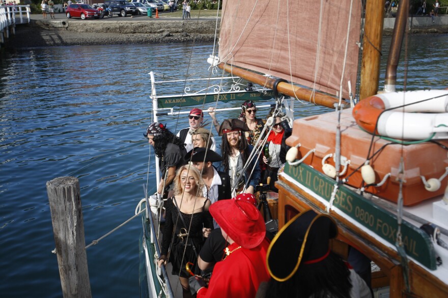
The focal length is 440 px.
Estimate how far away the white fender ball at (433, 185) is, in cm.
247.3
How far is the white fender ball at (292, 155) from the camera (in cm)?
320.1
